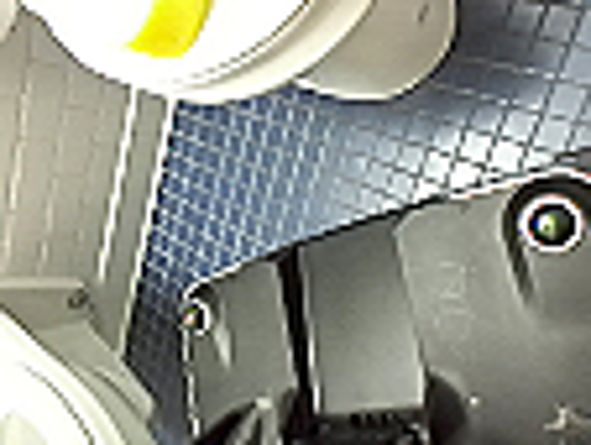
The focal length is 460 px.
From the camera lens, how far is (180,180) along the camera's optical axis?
1.192 m

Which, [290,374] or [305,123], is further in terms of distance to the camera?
[305,123]

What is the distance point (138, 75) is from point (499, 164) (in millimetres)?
544

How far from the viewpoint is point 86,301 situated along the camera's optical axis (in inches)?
47.32

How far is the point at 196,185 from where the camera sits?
1.157 meters

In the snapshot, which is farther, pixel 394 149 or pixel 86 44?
pixel 394 149

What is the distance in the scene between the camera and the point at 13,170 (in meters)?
0.975

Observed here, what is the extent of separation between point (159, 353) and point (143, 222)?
36.2 cm

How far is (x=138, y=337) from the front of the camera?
1340 millimetres

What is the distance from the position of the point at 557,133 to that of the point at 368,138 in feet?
1.063

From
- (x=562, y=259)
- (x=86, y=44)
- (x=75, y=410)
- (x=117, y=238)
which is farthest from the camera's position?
(x=117, y=238)

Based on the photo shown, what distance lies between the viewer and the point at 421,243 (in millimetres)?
517

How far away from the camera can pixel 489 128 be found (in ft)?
2.372

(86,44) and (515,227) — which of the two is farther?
(86,44)

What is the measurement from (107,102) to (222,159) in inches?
10.98

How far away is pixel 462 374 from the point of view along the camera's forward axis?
48.1 cm

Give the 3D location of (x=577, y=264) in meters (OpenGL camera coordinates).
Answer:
(0.268, -0.040, -0.412)

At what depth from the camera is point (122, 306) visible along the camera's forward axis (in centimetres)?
131.4

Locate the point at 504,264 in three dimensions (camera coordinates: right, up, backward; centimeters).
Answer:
(21.7, -4.3, -45.6)

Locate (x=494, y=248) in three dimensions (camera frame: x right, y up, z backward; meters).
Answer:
(0.209, -0.027, -0.464)

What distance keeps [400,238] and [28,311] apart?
0.942 meters

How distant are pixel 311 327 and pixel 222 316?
15.0 cm

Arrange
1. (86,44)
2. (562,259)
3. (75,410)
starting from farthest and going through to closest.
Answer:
(75,410), (86,44), (562,259)
